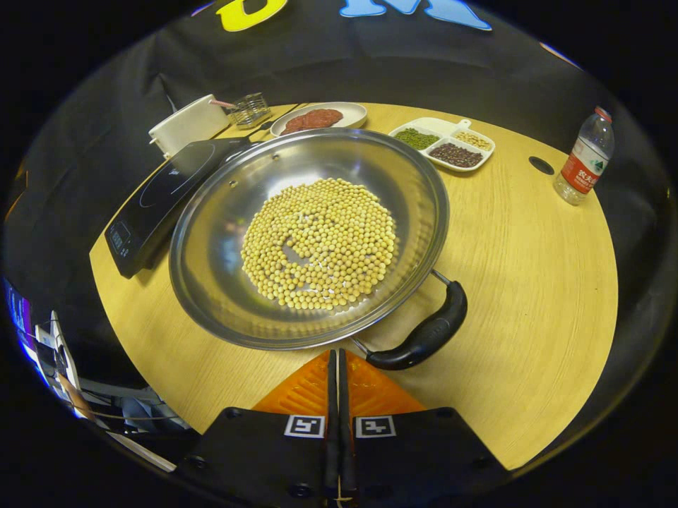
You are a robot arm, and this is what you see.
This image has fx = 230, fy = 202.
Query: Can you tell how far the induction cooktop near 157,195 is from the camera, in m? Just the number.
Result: 0.31
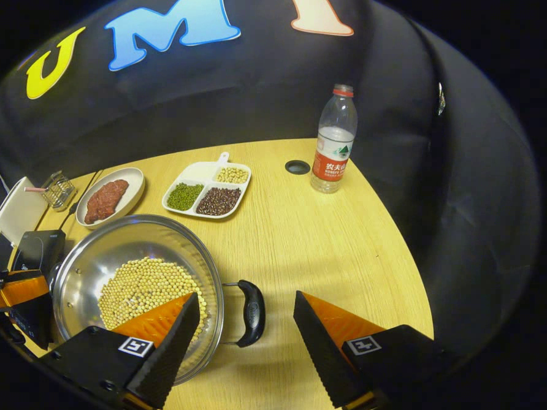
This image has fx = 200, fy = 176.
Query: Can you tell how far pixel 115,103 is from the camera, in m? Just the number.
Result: 0.33
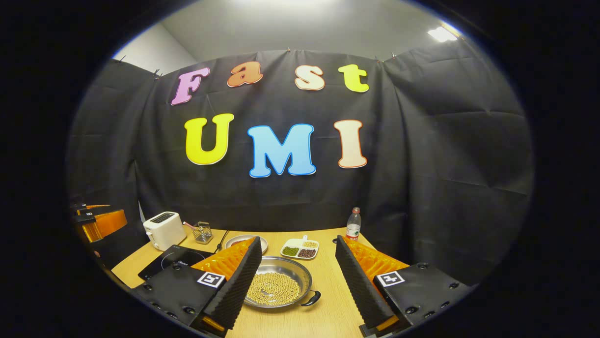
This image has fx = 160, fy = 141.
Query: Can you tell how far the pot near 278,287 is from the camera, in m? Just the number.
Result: 0.37
